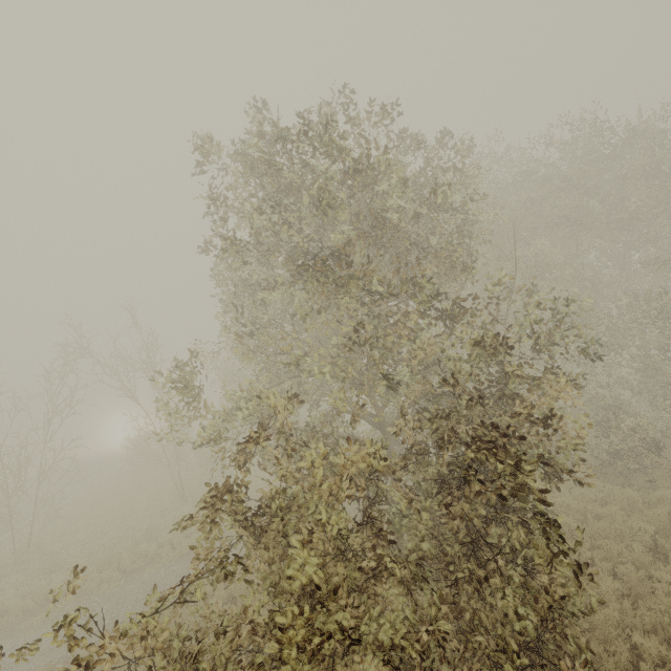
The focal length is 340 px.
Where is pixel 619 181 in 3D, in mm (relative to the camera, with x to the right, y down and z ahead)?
(12501, -6771, 14789)

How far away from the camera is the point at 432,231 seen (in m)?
8.23

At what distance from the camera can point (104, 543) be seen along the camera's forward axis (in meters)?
15.3

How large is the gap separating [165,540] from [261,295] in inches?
523

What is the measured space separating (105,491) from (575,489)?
2611 centimetres

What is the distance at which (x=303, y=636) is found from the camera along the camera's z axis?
329cm

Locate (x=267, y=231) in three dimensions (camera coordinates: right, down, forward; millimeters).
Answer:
(-1416, -2184, 7023)

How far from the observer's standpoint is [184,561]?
42.5ft

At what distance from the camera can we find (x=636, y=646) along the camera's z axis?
6.75 meters

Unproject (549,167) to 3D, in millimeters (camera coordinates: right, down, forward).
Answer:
(9851, -7731, 15414)

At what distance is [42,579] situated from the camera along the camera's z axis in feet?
41.4

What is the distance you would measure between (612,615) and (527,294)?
270 inches

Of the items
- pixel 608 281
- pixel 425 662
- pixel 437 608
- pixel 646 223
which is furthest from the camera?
pixel 608 281

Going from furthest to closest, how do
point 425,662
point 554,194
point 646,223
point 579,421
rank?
point 554,194
point 646,223
point 579,421
point 425,662

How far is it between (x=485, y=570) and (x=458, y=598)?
1.27 m

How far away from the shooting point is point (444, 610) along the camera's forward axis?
482 centimetres

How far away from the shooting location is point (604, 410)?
14.9 meters

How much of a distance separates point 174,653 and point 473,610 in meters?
4.34

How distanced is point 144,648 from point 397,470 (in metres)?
3.56

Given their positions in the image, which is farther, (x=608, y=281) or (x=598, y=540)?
(x=608, y=281)

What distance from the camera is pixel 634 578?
7789 mm

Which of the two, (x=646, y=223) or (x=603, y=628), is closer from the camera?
(x=603, y=628)
